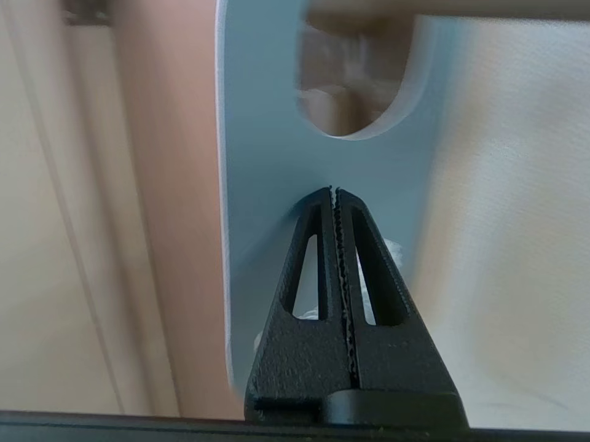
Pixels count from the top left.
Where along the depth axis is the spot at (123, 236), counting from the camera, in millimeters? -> 546 mm
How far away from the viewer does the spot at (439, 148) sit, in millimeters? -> 182 mm
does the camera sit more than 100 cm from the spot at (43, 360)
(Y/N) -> N
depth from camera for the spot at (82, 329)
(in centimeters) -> 53.1 cm
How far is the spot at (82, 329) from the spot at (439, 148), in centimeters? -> 52.9 cm
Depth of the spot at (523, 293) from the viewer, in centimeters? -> 17.9 cm
